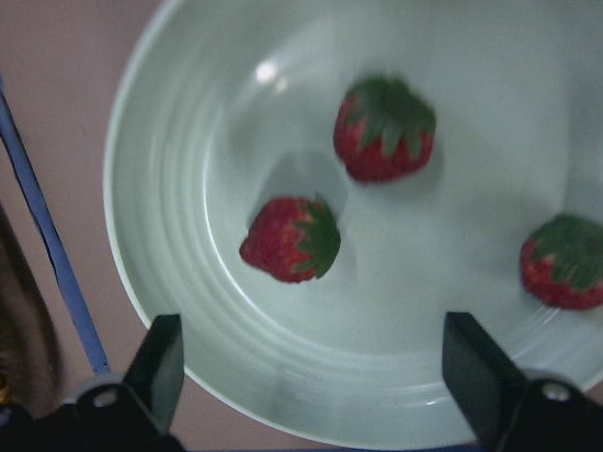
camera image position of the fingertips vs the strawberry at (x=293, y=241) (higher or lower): lower
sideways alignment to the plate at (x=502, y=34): 0.057 meters to the right
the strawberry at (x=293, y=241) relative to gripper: 0.006 meters to the left, 0.022 meters up, 0.025 meters forward
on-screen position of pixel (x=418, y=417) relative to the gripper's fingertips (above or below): below
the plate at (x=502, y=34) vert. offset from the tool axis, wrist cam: 0.090 meters up
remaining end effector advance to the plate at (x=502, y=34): 0.015 meters
